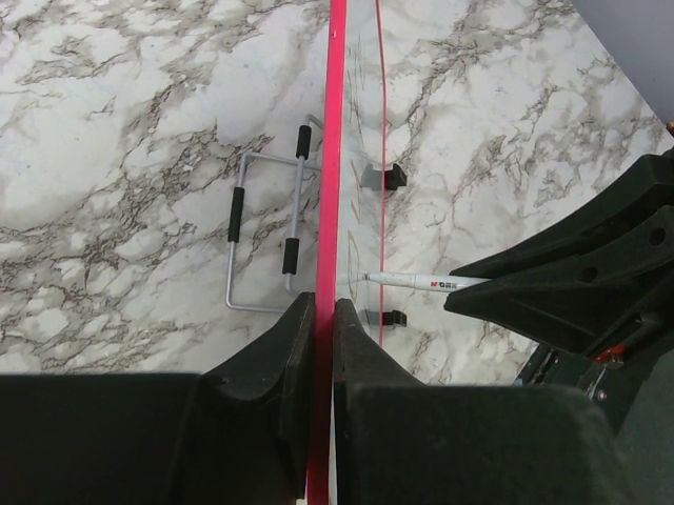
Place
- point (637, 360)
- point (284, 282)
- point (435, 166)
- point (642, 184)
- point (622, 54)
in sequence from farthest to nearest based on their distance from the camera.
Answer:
1. point (622, 54)
2. point (435, 166)
3. point (284, 282)
4. point (637, 360)
5. point (642, 184)

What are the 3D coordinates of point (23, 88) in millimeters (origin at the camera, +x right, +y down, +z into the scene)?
(-271, -144, 349)

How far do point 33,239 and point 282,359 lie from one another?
1.115 ft

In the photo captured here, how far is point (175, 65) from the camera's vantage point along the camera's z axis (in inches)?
15.71

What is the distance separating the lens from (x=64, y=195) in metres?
0.344

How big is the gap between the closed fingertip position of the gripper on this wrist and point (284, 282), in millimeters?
250

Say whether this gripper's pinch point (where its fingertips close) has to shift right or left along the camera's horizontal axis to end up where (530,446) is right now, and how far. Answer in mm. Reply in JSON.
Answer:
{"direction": "right", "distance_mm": 21}

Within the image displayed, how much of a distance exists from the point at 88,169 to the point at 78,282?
0.098 meters

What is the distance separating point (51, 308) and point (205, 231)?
136mm

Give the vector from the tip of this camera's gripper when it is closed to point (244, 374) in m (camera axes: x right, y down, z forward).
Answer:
(-0.012, 0.004, -0.070)

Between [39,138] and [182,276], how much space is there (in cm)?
16.6

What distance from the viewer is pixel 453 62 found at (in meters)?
0.530

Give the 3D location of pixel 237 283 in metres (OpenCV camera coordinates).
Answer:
(-0.094, 0.024, 0.380)

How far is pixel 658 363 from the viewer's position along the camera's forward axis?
1.802 ft

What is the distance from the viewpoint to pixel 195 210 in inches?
14.92

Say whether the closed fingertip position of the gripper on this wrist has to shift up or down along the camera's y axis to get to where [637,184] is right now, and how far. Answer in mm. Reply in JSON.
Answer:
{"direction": "up", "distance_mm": 52}

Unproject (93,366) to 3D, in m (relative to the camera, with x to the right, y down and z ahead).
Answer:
(-0.198, 0.088, 0.327)

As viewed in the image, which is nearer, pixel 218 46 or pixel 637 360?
pixel 637 360

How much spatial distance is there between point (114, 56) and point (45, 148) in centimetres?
10.9

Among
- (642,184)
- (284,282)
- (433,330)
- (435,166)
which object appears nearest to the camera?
(642,184)

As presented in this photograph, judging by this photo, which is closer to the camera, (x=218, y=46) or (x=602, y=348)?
(x=602, y=348)

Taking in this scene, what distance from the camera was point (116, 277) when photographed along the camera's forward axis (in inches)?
13.61

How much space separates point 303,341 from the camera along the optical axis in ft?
0.331

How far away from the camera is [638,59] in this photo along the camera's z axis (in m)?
0.655

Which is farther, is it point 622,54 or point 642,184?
point 622,54

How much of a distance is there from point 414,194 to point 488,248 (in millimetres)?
112

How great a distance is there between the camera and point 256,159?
0.410m
